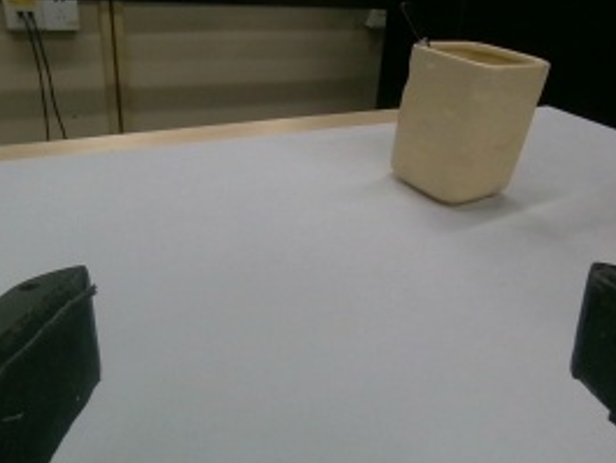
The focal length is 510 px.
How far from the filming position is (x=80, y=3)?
128.3cm

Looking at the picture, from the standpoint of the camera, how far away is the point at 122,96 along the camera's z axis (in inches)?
57.49

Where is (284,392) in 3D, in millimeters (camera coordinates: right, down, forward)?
(-11, 71, 220)

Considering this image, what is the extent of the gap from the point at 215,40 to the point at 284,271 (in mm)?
1409

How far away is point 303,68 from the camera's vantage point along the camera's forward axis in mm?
1768

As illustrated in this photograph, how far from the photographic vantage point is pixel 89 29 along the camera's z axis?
132.9 centimetres

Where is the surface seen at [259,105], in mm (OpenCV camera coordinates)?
(-170, -428, 1738)

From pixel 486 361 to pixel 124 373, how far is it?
17.4 centimetres

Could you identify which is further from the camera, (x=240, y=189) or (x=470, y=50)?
(x=470, y=50)

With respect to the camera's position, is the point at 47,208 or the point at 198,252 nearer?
the point at 198,252

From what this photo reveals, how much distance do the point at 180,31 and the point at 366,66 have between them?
73.6cm

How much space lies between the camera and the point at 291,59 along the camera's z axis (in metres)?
1.73

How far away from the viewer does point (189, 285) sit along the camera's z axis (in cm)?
27.9

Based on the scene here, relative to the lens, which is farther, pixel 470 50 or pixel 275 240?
pixel 470 50

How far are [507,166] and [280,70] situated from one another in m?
1.42

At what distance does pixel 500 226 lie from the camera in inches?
15.17

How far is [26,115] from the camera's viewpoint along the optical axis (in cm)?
132.2
